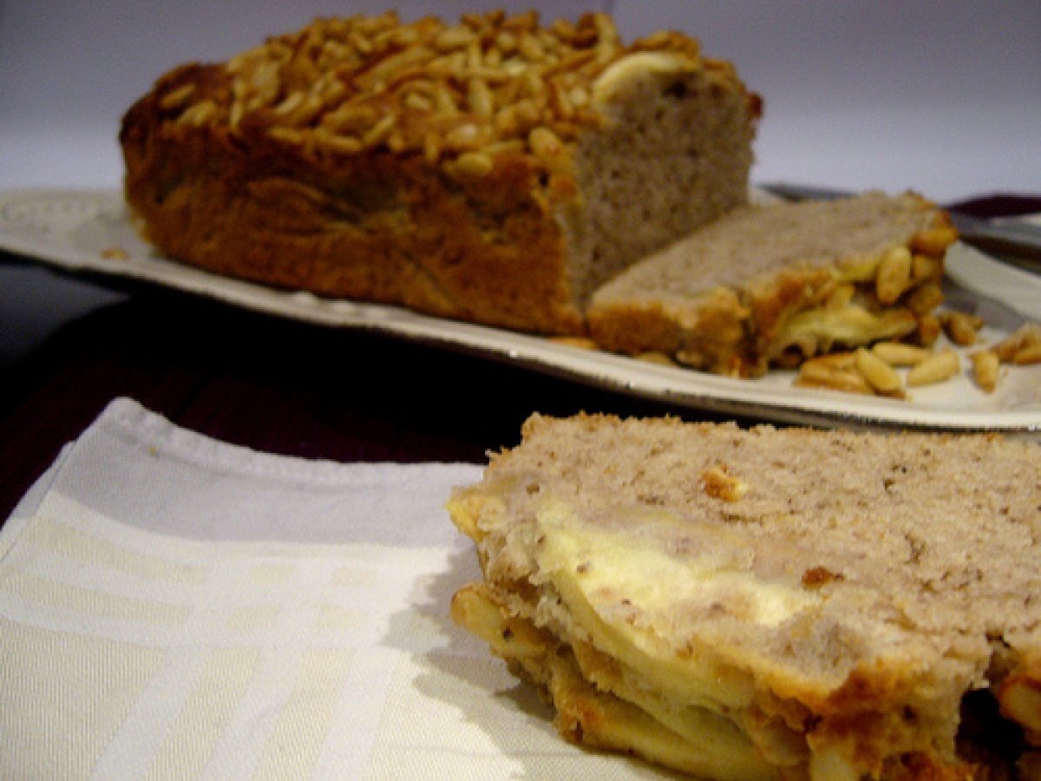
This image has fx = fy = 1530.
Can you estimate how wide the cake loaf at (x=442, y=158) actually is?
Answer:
8.8cm
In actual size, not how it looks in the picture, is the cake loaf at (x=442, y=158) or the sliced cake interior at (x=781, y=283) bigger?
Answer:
the cake loaf
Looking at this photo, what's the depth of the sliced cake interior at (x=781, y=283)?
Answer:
40.3cm
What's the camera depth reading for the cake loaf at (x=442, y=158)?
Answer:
43.0cm
